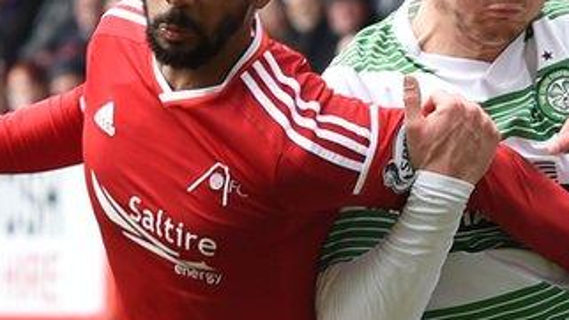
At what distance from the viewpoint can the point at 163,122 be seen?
7693mm

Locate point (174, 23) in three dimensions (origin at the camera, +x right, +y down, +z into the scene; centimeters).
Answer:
(-20, -25, 744)

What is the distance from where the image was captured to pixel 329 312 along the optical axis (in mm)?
7734

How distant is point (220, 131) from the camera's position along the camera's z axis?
24.9 feet

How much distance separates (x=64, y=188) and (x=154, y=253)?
12.2 m

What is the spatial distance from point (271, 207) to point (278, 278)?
24 centimetres

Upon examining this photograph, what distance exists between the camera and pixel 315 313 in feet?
25.8

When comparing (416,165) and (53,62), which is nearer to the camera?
(416,165)

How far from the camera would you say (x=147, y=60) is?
25.8 ft

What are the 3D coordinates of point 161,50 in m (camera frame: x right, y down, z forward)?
(-0.23, -0.20, 7.53)

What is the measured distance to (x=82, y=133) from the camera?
8401 mm

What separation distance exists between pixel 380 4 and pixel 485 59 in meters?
14.6

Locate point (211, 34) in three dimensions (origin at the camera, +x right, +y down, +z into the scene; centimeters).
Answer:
(-13, -23, 750)

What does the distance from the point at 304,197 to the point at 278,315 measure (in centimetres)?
36

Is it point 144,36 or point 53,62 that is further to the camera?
point 53,62

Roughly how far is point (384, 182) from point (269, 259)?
0.35 meters

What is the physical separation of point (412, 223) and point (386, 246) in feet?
0.39

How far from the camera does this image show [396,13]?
850cm

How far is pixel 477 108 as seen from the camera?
741 centimetres

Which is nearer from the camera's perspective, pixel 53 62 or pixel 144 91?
pixel 144 91

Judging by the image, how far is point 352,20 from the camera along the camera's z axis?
70.1 ft
